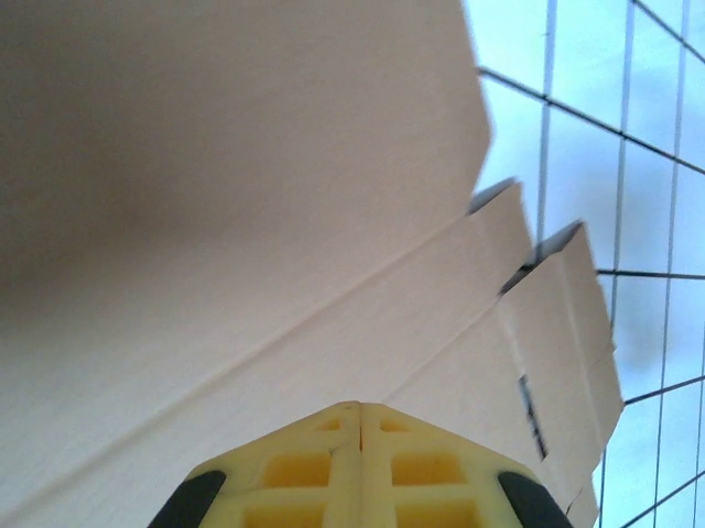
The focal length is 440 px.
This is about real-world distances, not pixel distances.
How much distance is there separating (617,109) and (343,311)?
266mm

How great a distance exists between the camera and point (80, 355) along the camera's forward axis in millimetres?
125

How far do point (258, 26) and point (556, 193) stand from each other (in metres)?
0.20

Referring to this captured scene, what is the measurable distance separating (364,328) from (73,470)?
110 millimetres

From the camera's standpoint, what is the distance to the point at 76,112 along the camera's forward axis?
0.12 metres

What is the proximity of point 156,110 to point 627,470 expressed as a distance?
0.40m

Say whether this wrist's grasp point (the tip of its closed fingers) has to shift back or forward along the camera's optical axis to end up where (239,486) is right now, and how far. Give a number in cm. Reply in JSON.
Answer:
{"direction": "back", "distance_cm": 3.3}

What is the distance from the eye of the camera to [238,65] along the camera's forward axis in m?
0.15

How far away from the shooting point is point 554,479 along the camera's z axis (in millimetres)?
277

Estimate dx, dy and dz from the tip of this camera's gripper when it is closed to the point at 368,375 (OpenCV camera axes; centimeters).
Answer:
(0.6, 1.3, 9.3)

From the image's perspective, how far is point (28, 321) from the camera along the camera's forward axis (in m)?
0.12

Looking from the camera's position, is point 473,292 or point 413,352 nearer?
point 413,352

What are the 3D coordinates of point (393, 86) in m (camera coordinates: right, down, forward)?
(0.019, -0.078, 0.188)

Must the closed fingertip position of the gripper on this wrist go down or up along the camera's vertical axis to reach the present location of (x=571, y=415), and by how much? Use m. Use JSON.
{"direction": "down", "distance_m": 0.064}

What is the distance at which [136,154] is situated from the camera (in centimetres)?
13.2

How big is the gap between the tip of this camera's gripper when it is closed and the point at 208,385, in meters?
0.07

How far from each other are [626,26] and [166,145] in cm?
33.6

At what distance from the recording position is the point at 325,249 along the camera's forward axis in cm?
17.2

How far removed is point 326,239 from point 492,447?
0.16 m

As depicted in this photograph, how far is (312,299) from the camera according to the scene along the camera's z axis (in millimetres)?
169

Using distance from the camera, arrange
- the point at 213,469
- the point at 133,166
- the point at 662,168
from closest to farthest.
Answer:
the point at 213,469
the point at 133,166
the point at 662,168

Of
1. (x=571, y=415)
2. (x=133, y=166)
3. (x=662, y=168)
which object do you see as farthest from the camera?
(x=662, y=168)

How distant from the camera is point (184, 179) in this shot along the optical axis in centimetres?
14.0

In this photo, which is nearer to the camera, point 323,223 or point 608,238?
point 323,223

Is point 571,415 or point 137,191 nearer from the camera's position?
point 137,191

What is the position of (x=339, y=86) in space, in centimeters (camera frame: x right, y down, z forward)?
(-0.4, -7.2, 17.2)

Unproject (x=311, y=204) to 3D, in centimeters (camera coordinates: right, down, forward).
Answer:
(-1.5, -2.4, 16.7)
